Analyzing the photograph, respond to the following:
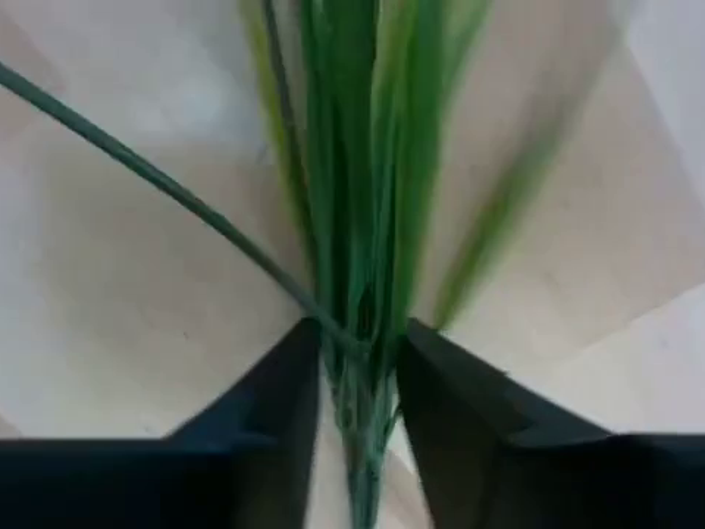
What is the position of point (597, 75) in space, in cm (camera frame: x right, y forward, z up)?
(4.7, 9.4, 3.6)

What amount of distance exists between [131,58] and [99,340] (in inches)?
2.55

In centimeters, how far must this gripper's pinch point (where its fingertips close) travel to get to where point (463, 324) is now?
2.3

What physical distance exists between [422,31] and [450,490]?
0.078 meters

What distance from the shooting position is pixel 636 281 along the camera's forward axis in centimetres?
11.1

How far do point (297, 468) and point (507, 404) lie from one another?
31 mm

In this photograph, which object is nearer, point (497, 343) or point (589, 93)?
point (589, 93)

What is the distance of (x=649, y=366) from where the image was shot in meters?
0.120

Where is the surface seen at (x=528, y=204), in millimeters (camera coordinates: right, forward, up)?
(37, 103, 13)

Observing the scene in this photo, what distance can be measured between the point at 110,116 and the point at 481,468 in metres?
0.091

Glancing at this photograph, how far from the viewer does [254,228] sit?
10.2cm

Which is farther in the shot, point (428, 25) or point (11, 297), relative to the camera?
point (11, 297)

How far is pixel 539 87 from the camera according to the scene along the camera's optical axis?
9.4 centimetres

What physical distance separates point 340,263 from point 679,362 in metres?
0.088

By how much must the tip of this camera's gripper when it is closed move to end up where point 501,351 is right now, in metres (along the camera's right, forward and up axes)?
(0.032, 0.007, -0.004)

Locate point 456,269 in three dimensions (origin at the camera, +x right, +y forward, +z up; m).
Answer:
(0.022, 0.105, -0.001)

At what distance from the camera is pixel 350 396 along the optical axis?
0.109 m

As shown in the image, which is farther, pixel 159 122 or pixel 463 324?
pixel 463 324

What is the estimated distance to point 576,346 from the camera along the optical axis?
11.7cm

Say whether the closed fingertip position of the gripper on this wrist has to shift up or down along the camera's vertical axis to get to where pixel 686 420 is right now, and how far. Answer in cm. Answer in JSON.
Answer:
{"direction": "down", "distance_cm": 2.3}

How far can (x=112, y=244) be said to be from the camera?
0.102m

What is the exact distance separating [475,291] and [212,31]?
0.077m

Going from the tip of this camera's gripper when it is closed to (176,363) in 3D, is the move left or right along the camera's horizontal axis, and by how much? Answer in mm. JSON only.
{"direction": "left", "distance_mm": 47}

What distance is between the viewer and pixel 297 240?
101 mm

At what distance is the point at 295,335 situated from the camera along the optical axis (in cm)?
9.2
